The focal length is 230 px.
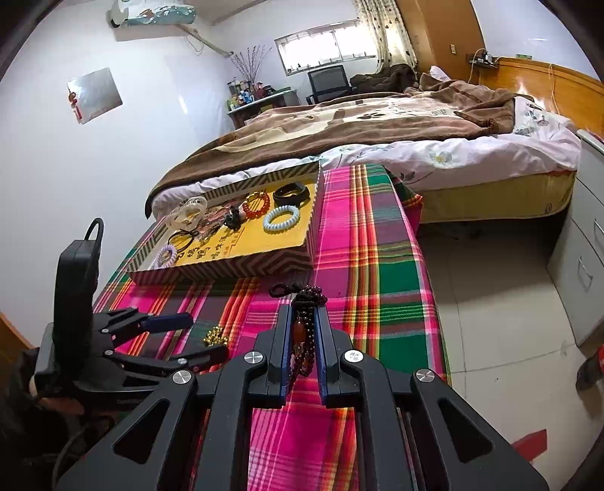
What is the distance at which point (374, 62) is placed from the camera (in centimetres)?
186.5

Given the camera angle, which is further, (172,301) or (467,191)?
(467,191)

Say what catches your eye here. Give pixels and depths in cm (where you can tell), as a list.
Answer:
- dark beaded necklace (307, 340)
- rumpled brown blanket (339, 121)
- bed (415, 150): 53.7 cm
- air conditioner (150, 13)

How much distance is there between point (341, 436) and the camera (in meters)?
0.12

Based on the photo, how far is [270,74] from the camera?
2.23 metres

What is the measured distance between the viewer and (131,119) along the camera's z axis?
1182mm

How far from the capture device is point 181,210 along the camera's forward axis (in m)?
0.39

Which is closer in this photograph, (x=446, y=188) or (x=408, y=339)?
(x=408, y=339)

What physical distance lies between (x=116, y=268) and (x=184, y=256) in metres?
1.31

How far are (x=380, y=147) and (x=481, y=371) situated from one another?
719 millimetres

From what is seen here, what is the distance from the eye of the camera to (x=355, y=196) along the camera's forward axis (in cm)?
32.9

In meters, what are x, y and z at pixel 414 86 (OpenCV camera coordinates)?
(1.161, -1.702, 1.692)

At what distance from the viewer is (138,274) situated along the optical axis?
0.997 feet

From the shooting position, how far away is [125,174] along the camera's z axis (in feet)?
4.01

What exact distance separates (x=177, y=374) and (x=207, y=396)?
0.51 inches

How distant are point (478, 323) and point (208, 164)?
120.6 cm

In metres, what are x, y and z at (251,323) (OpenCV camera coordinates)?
(-0.046, 0.067, 0.214)

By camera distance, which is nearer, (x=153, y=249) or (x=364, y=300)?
(x=364, y=300)
